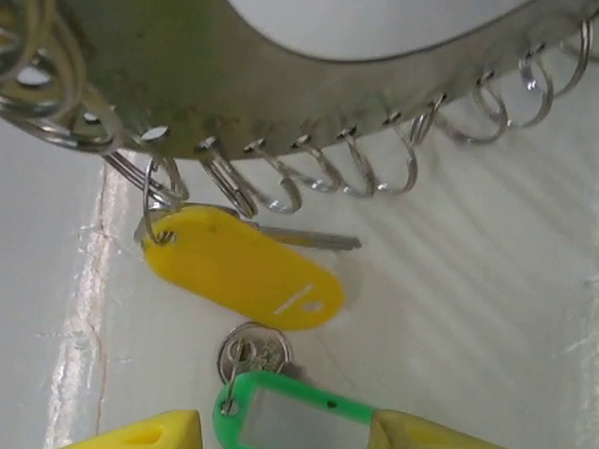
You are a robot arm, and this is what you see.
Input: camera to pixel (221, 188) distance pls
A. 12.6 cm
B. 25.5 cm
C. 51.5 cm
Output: A.
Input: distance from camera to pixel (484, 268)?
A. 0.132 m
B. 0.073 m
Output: A.
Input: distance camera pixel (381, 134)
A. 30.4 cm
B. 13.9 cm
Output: B.
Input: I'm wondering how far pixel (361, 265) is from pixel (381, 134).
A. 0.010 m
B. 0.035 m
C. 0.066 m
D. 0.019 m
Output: B.
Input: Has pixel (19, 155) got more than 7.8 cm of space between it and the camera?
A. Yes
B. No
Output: A.
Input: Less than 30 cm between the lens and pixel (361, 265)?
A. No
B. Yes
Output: B.
